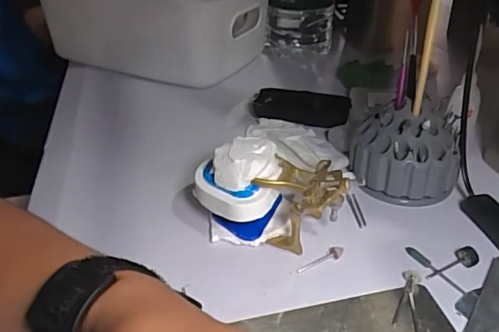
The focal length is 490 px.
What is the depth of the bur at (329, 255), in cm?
37.7
